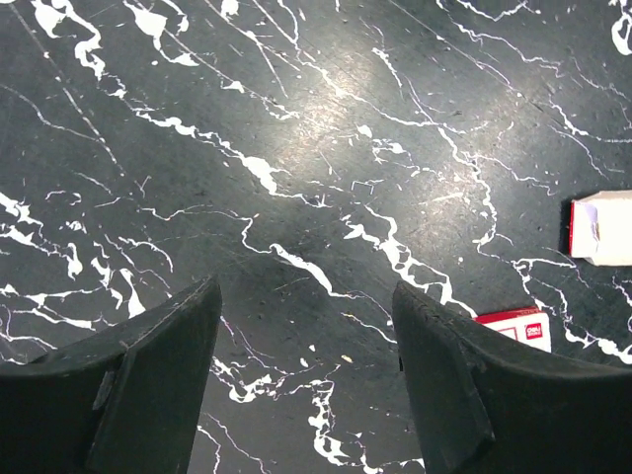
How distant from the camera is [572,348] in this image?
0.255 metres

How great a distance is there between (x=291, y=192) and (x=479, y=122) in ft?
0.402

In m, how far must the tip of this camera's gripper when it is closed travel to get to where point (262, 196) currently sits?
0.108

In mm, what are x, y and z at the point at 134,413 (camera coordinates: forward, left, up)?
(79, 36, -36)

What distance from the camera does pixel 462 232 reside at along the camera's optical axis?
24.5 centimetres

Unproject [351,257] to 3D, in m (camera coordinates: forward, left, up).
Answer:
(0.248, -0.027, -0.011)

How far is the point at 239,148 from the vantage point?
23.9 centimetres

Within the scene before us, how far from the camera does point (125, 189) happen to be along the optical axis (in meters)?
0.243

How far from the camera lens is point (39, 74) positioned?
23.4cm

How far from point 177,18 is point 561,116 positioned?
240mm

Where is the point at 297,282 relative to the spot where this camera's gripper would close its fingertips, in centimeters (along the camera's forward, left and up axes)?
(10.2, 0.5, -0.9)

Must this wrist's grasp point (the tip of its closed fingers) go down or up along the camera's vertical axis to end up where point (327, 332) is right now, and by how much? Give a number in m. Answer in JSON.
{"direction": "down", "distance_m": 0.042}

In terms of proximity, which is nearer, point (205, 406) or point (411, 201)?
point (411, 201)

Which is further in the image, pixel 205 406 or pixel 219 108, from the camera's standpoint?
pixel 205 406

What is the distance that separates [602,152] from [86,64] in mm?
322

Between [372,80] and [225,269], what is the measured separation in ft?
0.487

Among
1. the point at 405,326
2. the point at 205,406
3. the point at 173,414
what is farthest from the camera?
the point at 205,406

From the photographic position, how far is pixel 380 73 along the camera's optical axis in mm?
232

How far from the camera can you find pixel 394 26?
228mm

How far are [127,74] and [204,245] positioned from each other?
114 mm

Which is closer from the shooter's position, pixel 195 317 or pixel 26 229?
pixel 195 317

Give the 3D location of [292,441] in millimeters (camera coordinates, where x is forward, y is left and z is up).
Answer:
(267, 11, -140)

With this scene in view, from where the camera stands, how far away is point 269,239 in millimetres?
247

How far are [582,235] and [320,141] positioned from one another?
0.554 feet

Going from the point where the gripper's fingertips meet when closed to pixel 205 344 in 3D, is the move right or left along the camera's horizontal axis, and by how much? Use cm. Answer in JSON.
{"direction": "left", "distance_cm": 3.3}

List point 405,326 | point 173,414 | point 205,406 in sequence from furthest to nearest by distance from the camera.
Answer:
point 205,406 > point 405,326 > point 173,414

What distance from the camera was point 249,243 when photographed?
0.248 metres
